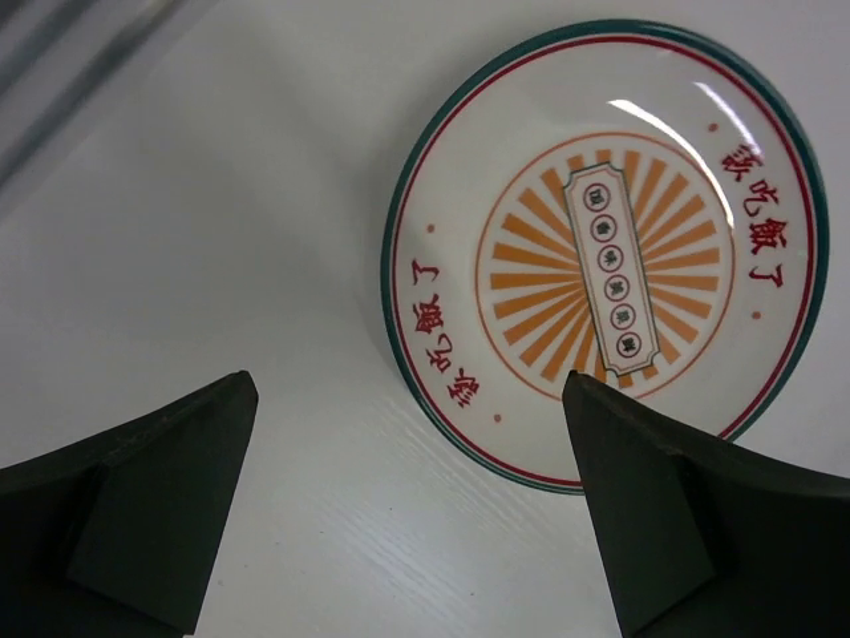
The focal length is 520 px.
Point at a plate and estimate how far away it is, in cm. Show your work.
Position in the image: (608, 205)
Opposite edges: (387, 324), (819, 171)
Span in the image = √((819 − 387)² + (324 − 171)²) = 458 px
Actual span ≈ 19.9 cm
Distance = focal length × actual span ÷ span in the image = 520 × 19.9 ÷ 458 = 22.6 cm
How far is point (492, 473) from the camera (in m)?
0.250
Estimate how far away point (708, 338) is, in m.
0.249
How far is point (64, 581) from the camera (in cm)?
7.3
